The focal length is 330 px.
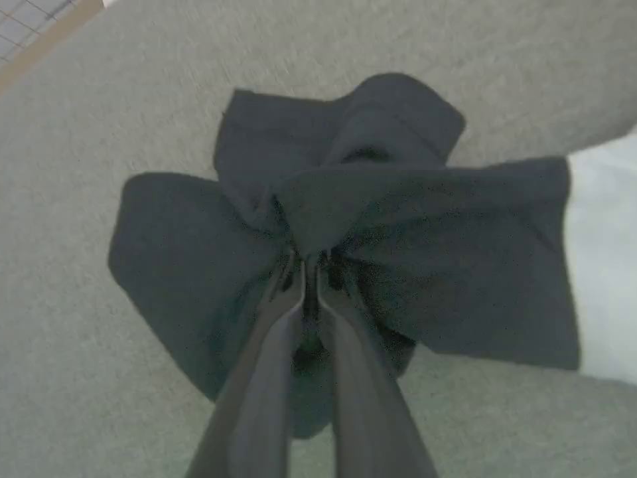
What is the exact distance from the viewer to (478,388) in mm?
114

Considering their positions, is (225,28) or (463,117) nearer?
(463,117)

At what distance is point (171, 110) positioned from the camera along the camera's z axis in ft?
0.496

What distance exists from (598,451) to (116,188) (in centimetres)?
22.0

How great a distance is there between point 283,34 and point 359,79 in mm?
42

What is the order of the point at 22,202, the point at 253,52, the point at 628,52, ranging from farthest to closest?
1. the point at 22,202
2. the point at 253,52
3. the point at 628,52

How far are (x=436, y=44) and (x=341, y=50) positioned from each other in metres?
0.037

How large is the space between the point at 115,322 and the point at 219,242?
7.2 cm

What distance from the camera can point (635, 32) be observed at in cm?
10.7

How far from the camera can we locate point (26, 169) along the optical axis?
17.8cm

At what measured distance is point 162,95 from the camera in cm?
15.3

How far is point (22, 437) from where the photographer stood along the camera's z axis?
173 mm

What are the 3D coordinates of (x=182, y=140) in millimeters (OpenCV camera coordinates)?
(-64, -47, 148)

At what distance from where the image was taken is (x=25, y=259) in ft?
0.571

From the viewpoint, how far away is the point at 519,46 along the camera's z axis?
0.115 meters

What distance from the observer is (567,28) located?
112 mm

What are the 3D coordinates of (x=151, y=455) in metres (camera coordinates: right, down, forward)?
(-0.077, 0.100, 0.146)

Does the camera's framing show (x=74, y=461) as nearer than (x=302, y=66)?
No

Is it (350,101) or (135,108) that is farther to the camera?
(135,108)

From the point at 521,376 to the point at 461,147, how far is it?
8.2cm

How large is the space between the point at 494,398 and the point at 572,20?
0.133 m

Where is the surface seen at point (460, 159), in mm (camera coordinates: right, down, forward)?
(51, -29, 119)

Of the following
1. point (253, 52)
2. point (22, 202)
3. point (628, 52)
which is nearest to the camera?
point (628, 52)
